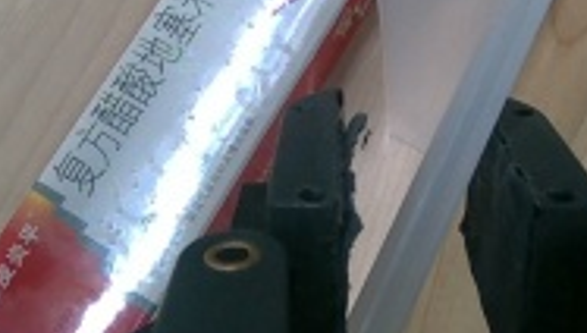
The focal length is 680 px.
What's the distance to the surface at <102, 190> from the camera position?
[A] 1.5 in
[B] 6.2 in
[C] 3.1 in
B

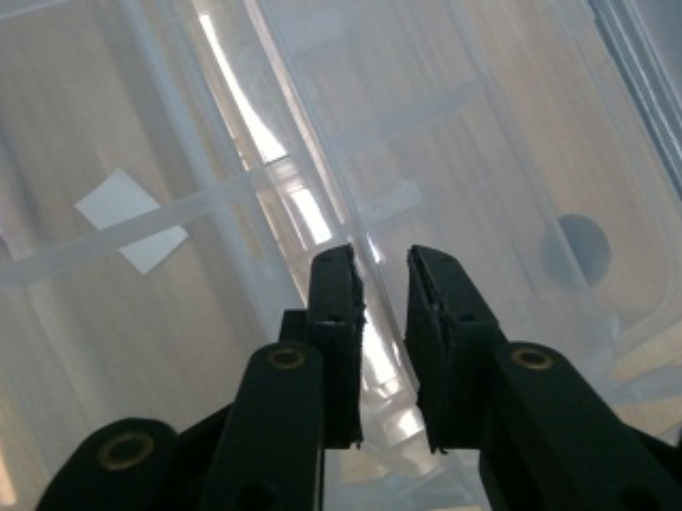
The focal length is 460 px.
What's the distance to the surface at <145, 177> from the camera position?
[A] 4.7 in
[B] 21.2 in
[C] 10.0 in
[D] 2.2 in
C

